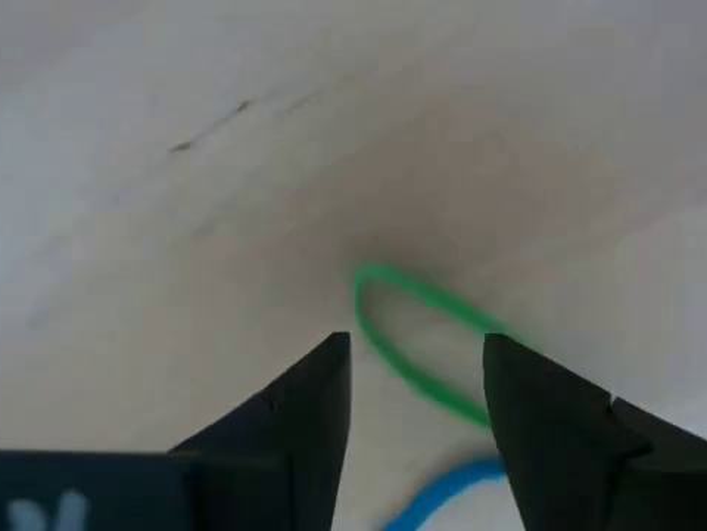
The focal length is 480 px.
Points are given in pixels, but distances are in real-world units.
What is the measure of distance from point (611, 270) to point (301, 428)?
0.09 m

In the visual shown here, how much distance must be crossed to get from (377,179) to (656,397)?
3.65 inches

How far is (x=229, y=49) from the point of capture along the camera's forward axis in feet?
0.33

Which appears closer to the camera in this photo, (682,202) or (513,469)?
(513,469)

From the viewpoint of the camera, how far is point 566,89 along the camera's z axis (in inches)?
3.99

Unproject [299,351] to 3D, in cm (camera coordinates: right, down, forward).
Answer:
(-1.4, 2.2, 12.1)

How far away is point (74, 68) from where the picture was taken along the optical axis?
10.3 cm

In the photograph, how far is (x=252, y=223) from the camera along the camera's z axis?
0.11 meters

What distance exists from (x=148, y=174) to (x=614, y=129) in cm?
10.5

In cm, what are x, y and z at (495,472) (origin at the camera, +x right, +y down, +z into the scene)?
(3.9, 5.7, 13.0)

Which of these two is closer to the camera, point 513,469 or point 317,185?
point 513,469

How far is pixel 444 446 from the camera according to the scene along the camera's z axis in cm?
12.8

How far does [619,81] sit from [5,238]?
145mm

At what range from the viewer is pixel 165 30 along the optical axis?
0.10 meters

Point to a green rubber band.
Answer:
(398, 332)

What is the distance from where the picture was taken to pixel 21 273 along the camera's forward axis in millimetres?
117

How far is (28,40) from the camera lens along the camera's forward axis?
10.1 cm
